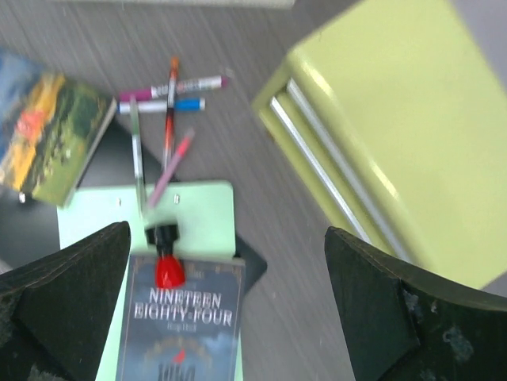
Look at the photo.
To line up with the gripper, the dark blue book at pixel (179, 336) must be moved to the right in this image.
The gripper lines up with the pale green clipboard at pixel (196, 202) by moving to the left.
Along the image's vertical axis, the pale green clipboard at pixel (196, 202) is displaced from the dark blue book in this direction: up.
